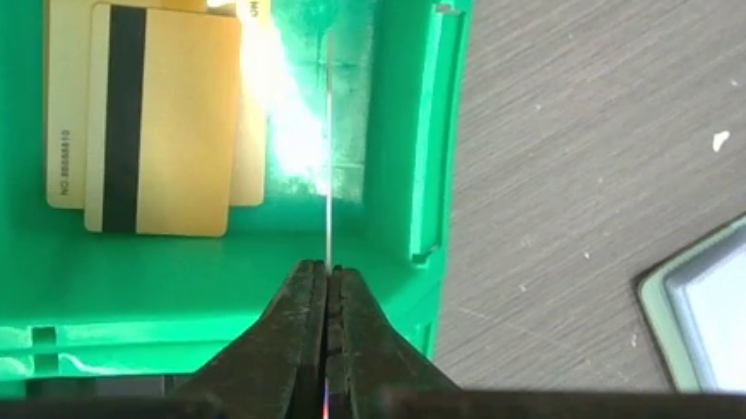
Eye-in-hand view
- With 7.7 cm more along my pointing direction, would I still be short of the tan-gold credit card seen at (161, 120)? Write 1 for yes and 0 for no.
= 1
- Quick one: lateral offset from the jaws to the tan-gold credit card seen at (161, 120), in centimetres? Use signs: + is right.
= -6.3
